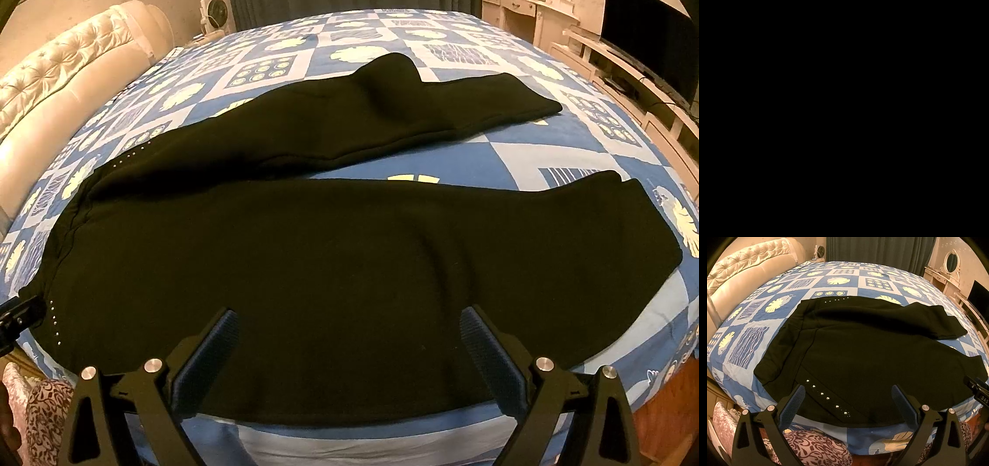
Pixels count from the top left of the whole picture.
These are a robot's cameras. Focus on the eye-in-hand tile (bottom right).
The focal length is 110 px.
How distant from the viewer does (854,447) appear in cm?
14.3

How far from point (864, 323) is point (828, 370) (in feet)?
0.498

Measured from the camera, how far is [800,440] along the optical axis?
0.127 meters

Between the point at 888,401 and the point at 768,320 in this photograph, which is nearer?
the point at 888,401

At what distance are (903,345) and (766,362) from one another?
1.012 ft

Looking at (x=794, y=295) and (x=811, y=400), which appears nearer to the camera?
(x=811, y=400)

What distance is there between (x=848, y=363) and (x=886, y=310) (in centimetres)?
18.4

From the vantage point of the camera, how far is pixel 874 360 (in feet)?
0.667

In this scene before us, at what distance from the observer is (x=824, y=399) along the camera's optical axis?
157 millimetres

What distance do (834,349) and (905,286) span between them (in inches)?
26.87

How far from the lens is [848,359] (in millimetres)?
202

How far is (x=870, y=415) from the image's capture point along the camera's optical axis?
0.144 m

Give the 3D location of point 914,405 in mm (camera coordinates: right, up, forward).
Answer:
(53, -40, 68)

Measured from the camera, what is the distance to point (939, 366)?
19.6 centimetres

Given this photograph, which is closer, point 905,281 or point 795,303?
point 795,303

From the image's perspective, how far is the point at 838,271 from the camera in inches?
25.53

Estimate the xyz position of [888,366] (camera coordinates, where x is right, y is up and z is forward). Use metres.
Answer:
(0.078, -0.021, 0.196)
